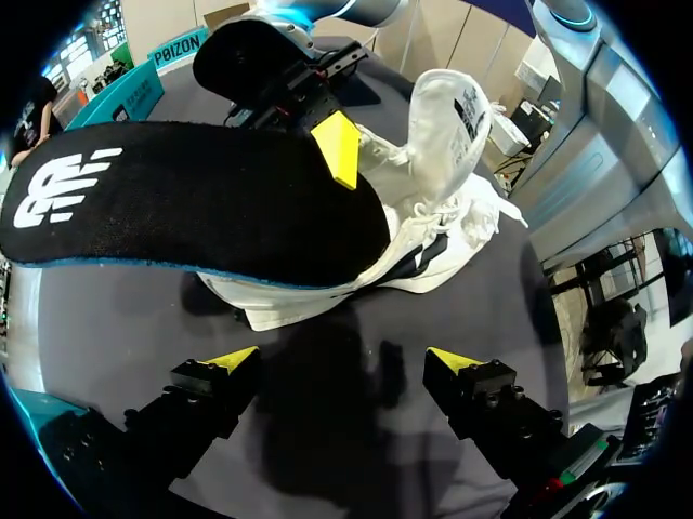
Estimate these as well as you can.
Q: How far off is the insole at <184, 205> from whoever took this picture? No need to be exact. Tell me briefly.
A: The z-distance from the camera to the insole at <184, 205> is 2 inches.
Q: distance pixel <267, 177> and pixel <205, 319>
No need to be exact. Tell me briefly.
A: The direct distance between pixel <267, 177> and pixel <205, 319> works out to 7 inches.
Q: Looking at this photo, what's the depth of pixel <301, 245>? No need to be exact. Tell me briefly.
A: Pixel <301, 245> is at a depth of 4 inches.
